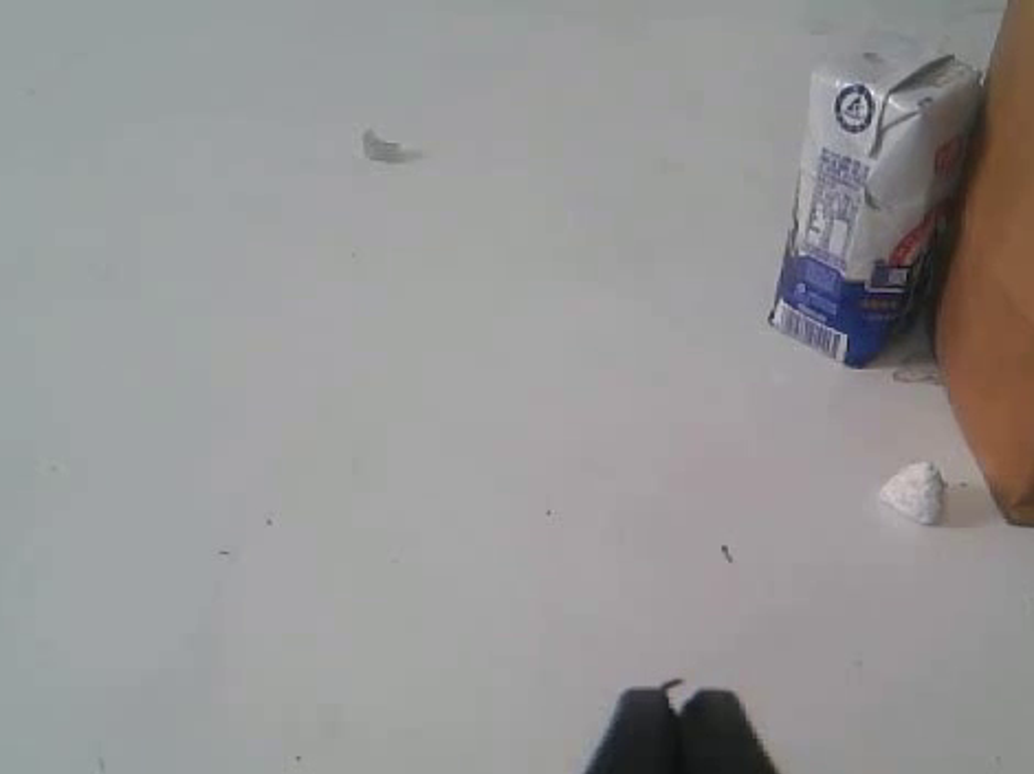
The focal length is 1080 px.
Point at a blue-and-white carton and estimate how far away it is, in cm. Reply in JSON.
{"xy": [878, 209], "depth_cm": 36.1}
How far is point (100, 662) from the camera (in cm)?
27.7
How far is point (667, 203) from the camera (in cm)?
48.2
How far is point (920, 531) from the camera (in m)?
0.340
